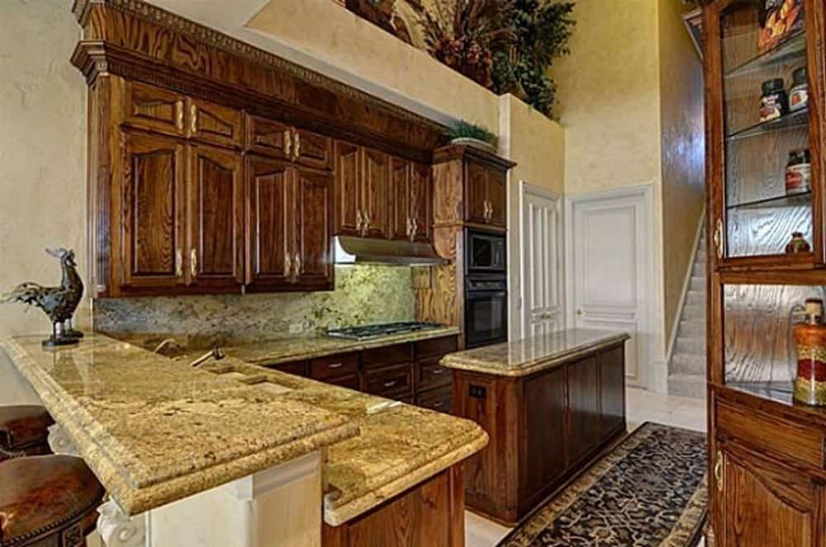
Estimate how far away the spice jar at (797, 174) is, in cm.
166.0
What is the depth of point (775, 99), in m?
1.78
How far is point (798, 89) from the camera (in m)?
1.62
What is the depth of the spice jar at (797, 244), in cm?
162.4
